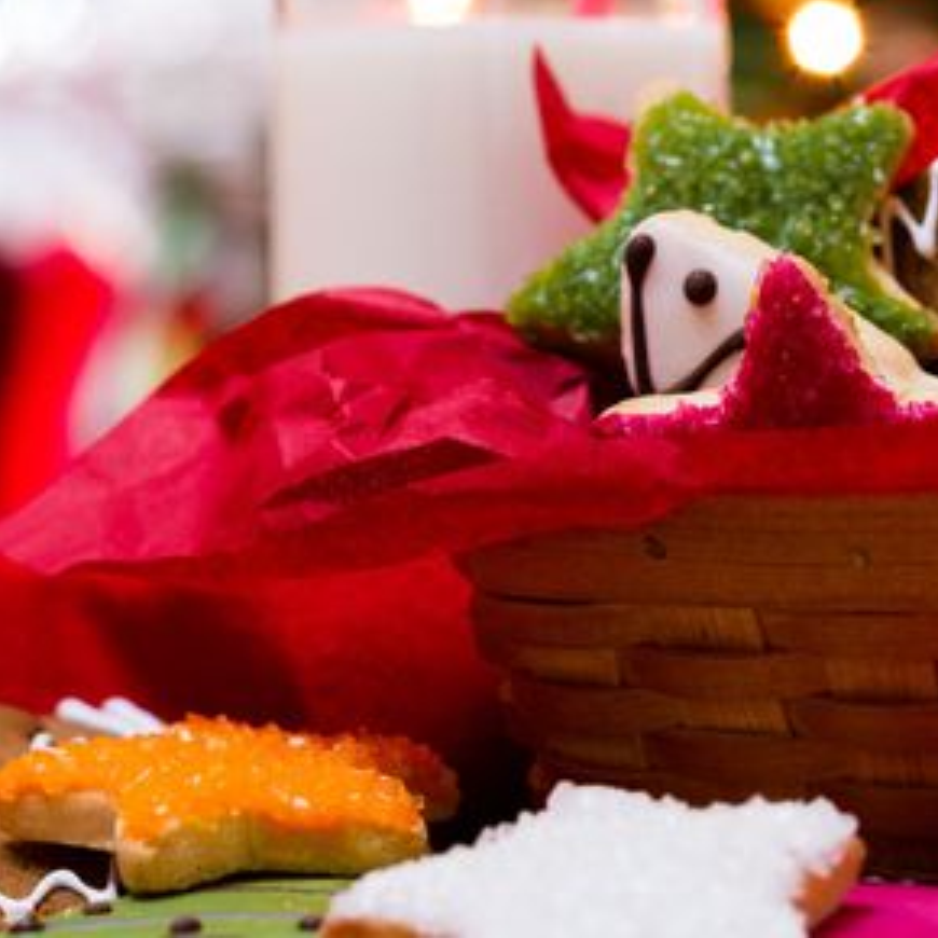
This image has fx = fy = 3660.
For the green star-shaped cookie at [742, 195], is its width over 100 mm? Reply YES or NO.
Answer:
NO
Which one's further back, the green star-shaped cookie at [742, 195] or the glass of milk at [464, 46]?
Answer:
glass of milk
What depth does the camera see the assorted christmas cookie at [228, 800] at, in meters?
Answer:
0.532
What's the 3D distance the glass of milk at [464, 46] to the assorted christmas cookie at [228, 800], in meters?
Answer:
0.255
